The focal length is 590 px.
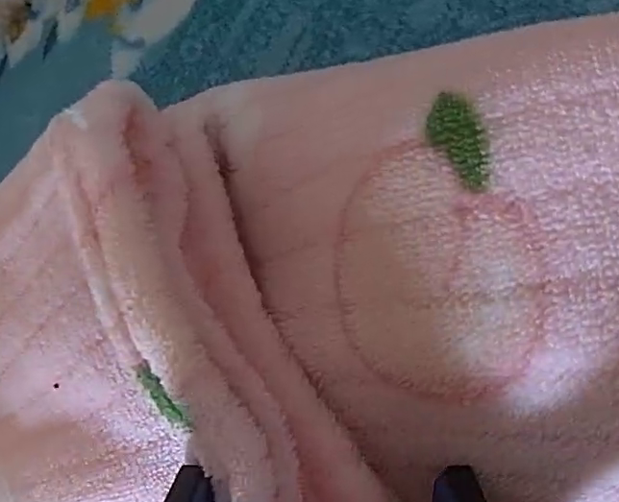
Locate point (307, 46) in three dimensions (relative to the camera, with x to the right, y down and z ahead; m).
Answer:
(-0.001, -0.060, 0.164)

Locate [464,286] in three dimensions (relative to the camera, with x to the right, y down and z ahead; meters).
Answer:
(0.026, 0.006, 0.097)

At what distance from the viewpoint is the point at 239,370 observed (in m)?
0.107

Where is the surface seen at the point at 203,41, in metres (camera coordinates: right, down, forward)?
(-0.035, -0.071, 0.189)

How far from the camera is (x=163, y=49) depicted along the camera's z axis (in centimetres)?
20.0

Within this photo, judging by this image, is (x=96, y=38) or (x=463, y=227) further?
(x=96, y=38)

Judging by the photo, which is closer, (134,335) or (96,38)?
(134,335)

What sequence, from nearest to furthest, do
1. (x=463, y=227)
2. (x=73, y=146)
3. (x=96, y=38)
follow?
(x=463, y=227) < (x=73, y=146) < (x=96, y=38)

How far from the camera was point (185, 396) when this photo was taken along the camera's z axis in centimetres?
10.4

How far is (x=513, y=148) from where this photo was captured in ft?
0.299

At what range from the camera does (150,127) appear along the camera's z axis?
122 millimetres

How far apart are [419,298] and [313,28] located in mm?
96

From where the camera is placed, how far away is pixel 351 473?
0.108m

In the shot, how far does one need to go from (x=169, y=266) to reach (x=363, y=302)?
38 mm

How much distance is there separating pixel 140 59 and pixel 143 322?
136 mm

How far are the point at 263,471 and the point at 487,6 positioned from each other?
0.382 ft

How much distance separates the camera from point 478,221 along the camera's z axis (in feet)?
0.313

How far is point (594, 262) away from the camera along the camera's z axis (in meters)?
0.083

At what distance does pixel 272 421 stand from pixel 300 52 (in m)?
0.108

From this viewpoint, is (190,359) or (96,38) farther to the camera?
(96,38)

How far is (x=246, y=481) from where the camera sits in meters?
0.101

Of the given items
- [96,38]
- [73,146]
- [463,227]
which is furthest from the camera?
[96,38]
